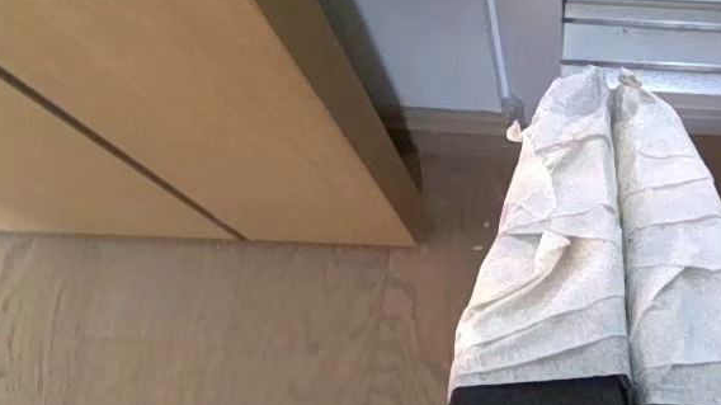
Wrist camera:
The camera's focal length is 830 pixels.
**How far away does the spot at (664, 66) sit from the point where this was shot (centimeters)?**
About 68.1 centimeters from the camera.

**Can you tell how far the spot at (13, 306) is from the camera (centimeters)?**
It's about 80.8 centimeters away.

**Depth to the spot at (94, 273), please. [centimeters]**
Somewhere near 80.2 centimeters.

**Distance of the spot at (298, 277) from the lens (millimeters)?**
Roughly 763 millimeters.

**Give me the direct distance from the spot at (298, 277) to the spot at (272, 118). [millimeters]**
Around 314 millimeters, point to point.

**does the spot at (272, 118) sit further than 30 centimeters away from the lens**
Yes

